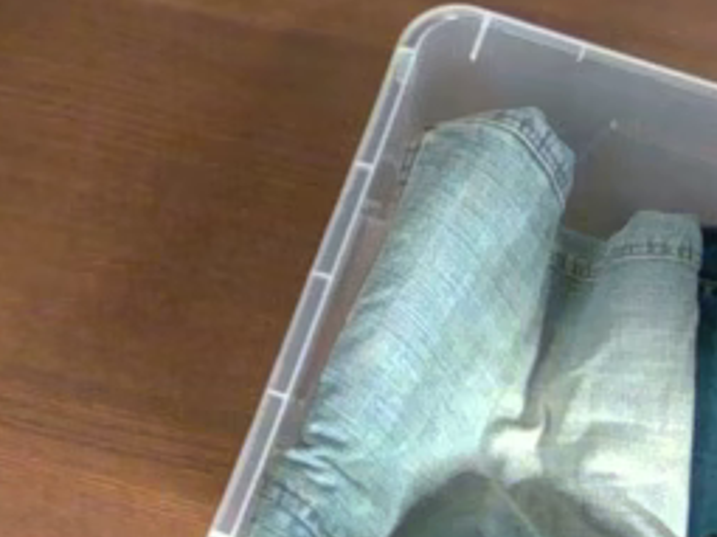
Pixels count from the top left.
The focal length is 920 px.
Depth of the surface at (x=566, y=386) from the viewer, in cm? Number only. 43
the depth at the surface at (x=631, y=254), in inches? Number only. 17
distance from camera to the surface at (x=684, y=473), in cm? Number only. 41
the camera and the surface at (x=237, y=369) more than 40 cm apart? yep
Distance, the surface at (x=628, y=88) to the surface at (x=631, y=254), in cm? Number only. 7
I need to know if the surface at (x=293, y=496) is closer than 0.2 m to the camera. nope
